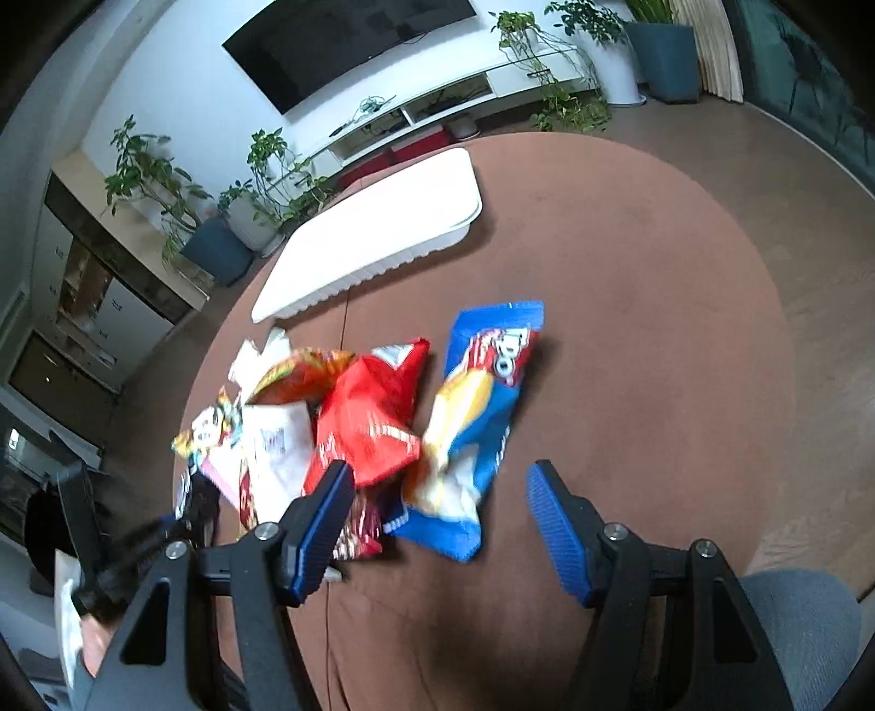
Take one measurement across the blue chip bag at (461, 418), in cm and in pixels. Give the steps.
True size ≈ 4.2 cm
Opposite edges: (432, 408), (508, 434)
Size in the image = √((508 − 432)² + (434 − 408)²) = 80 px
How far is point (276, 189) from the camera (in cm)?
175.6
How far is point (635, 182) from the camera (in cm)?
22.5
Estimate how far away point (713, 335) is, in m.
0.137
